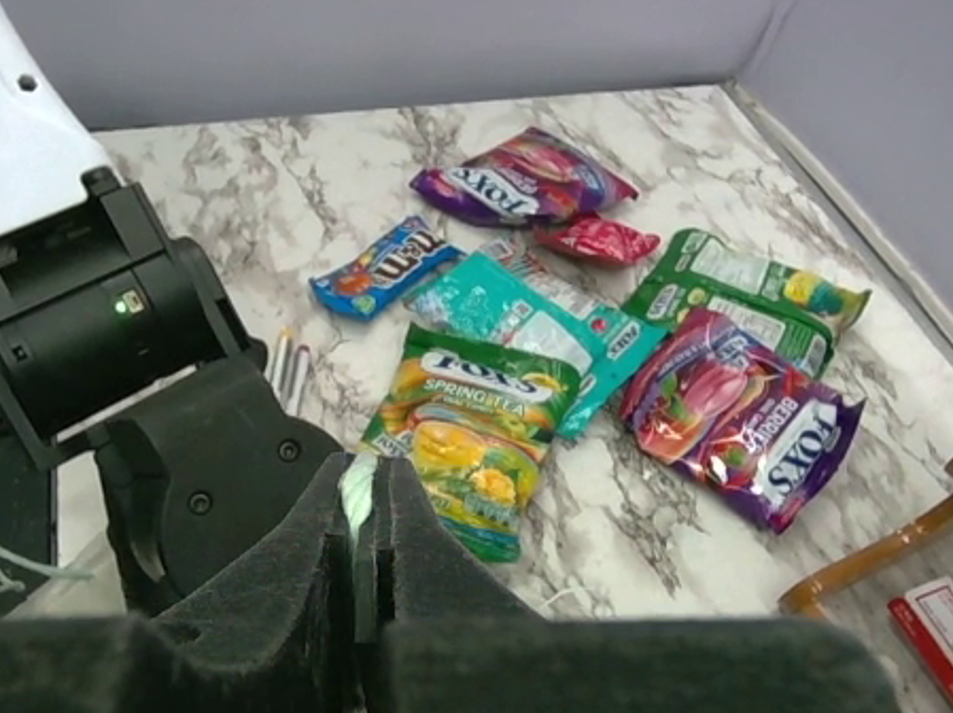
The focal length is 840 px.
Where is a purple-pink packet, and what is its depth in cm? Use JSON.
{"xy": [720, 406], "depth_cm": 59.6}
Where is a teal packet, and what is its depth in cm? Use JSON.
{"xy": [478, 300], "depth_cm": 62.2}
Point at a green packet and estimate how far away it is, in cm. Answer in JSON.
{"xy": [790, 308], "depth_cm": 66.6}
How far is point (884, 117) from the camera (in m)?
0.771
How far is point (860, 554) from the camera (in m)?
0.521
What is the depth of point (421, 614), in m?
0.078
